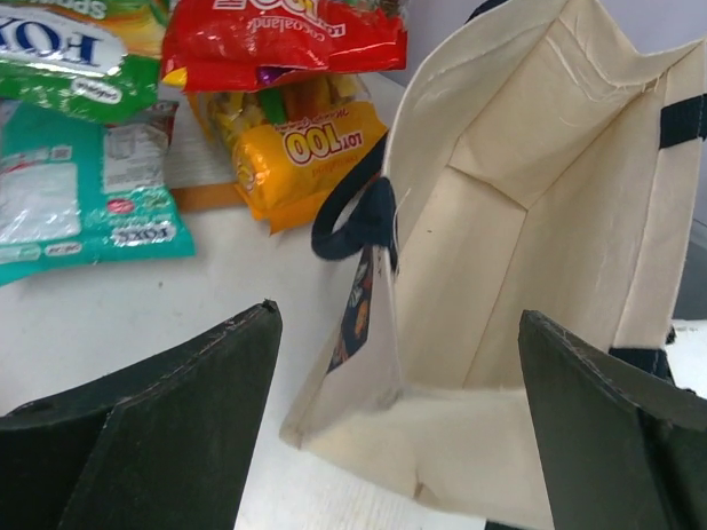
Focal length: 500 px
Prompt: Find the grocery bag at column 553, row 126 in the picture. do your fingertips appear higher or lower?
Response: Lower.

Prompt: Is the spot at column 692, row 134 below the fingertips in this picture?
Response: No.

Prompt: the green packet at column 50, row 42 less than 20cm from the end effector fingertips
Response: No.

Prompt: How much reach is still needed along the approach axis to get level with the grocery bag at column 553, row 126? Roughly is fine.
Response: ~26cm.

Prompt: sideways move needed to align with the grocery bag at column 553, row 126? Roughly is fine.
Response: Right 12cm.

